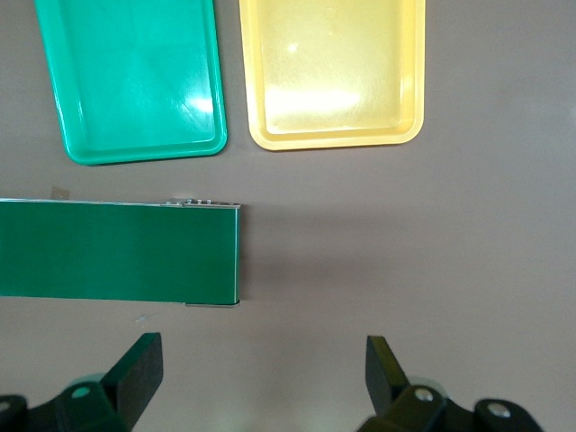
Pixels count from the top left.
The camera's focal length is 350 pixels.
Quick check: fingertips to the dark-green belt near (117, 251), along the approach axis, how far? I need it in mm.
353 millimetres

